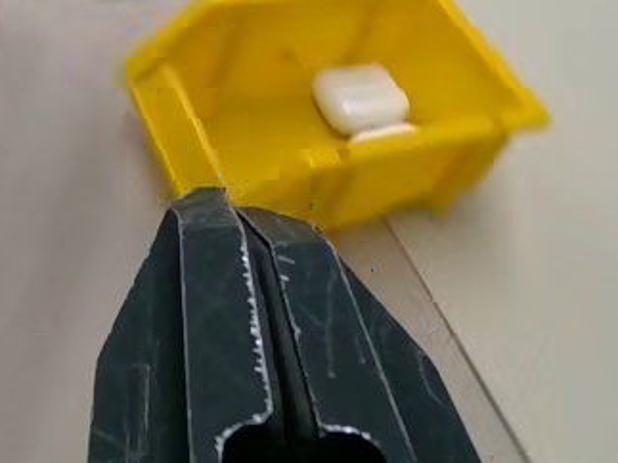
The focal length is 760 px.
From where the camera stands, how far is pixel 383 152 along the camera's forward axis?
0.327m

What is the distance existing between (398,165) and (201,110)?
10.3 centimetres

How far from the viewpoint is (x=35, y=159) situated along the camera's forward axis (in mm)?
352

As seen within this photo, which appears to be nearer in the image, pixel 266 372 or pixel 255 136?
pixel 266 372

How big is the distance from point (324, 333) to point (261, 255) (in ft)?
0.041

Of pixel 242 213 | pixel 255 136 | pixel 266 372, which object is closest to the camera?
pixel 266 372

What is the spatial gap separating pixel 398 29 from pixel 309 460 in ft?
1.232

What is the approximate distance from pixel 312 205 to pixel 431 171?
0.068 m

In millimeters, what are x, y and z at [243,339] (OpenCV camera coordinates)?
(-6, 9, 65)

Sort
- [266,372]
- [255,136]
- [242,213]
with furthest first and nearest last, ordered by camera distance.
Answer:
[255,136] → [242,213] → [266,372]

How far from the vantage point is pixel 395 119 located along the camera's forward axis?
41.4 centimetres

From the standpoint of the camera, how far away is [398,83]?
42.7 cm

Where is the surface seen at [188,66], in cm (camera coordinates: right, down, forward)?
(-5.7, -7.9, 35.2)

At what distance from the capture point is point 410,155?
0.345 meters

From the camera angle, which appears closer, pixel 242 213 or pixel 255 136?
pixel 242 213

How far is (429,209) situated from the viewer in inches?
16.28

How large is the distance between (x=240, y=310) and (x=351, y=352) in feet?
0.033

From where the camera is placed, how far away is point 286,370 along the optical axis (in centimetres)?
6.5

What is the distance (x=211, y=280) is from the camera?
0.229ft

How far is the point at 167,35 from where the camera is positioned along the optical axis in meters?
0.335

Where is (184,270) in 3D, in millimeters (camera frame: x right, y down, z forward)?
(-12, 4, 71)

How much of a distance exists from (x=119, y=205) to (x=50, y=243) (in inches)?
1.56

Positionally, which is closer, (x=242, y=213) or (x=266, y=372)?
(x=266, y=372)
